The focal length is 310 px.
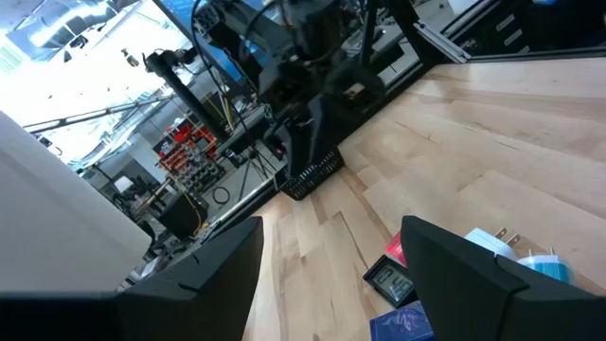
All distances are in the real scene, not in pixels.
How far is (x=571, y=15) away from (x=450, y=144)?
55.4 centimetres

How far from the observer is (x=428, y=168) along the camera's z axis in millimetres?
417

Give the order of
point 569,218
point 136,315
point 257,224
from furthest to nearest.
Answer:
point 569,218 > point 257,224 > point 136,315

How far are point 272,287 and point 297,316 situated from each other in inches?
3.87

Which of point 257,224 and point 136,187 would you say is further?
point 136,187

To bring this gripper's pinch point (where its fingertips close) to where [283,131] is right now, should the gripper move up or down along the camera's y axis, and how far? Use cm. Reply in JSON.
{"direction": "up", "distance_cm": 7.5}

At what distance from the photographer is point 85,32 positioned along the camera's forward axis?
3.329m

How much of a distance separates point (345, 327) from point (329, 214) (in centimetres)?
21.9

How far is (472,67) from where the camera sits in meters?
0.568

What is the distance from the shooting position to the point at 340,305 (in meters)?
0.329

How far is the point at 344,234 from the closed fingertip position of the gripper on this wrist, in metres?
0.330

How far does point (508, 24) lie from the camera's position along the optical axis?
68.7 centimetres

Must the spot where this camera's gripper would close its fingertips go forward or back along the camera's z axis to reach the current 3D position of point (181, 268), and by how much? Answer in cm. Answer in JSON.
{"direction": "back", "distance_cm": 4.3}

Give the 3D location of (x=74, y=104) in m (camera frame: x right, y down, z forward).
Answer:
(-2.716, -0.809, 3.561)

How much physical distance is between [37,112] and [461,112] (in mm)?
4478

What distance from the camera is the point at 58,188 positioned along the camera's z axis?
316 millimetres

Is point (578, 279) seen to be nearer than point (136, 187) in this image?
Yes

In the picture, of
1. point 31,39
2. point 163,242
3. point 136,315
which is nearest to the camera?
point 136,315

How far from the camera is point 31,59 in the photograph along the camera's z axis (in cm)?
321.7

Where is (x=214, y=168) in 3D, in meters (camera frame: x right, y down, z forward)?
(-1.233, -0.074, 4.149)

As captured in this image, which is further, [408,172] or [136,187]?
[136,187]

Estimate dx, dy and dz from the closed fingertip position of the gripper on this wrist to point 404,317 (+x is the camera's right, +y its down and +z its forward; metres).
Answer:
(0.070, 0.097, 0.136)

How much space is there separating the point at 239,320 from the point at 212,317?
0.020 metres

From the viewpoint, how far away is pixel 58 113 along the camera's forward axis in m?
3.529

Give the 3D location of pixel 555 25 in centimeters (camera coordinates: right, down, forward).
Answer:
(56.1, -33.4, 68.2)

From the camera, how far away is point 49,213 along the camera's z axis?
29.9cm

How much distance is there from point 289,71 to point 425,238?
1.042ft
